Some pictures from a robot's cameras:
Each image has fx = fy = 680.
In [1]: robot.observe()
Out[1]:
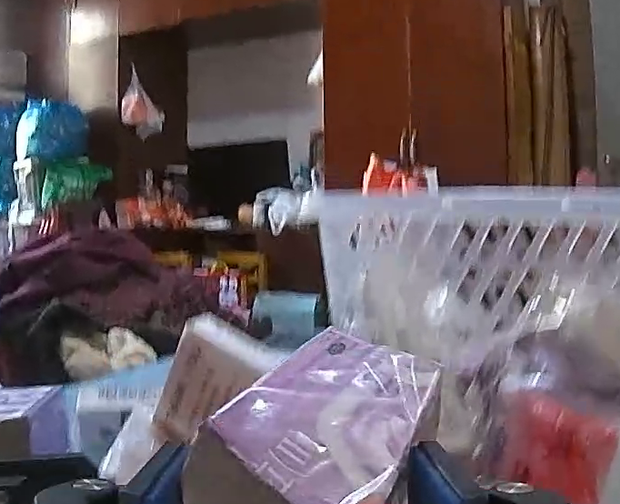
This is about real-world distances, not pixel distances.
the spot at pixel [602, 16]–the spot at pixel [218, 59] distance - 2.04 m.
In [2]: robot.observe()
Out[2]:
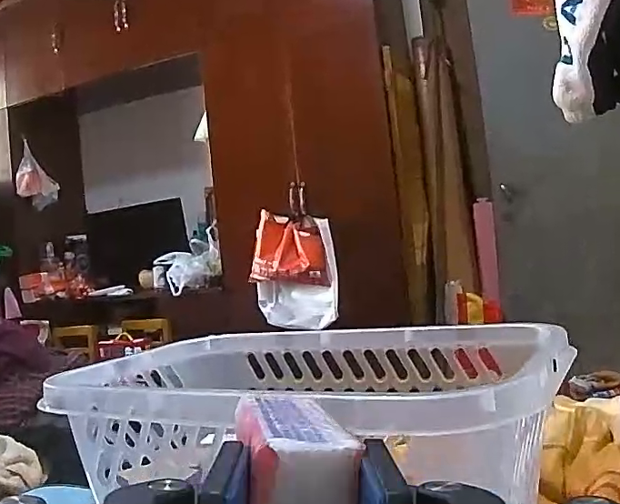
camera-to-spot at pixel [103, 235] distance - 3.39 m.
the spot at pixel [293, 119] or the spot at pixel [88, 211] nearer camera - The spot at pixel [293, 119].
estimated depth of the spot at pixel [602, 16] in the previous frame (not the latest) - 2.57 m.
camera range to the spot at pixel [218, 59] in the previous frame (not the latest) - 3.64 m.
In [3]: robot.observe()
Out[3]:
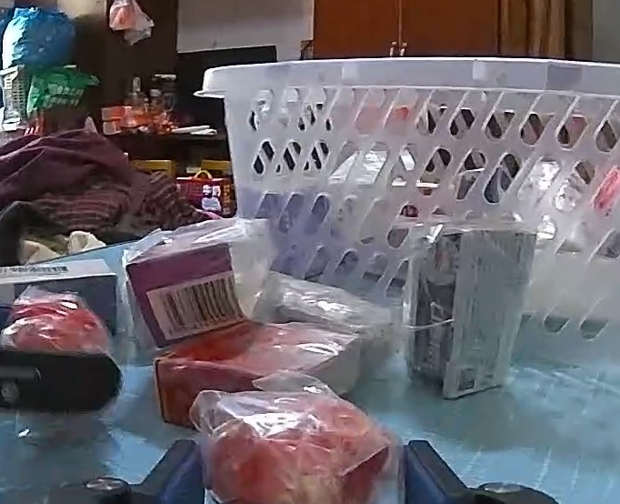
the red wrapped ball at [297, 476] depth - 0.12 m.
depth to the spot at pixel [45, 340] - 0.20 m.
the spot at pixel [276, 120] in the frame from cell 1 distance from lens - 3.46 m.
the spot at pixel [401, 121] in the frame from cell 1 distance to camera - 2.68 m.
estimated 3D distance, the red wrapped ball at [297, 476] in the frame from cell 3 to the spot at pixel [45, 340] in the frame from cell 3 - 0.11 m.
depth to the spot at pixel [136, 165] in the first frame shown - 3.49 m.
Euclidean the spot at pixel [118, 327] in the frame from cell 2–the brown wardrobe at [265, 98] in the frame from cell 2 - 1.23 m.
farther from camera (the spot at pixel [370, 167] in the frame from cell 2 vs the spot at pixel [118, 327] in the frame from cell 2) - The spot at pixel [118, 327] in the frame from cell 2.
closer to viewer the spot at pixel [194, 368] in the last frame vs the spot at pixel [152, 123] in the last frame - The spot at pixel [194, 368] in the last frame.
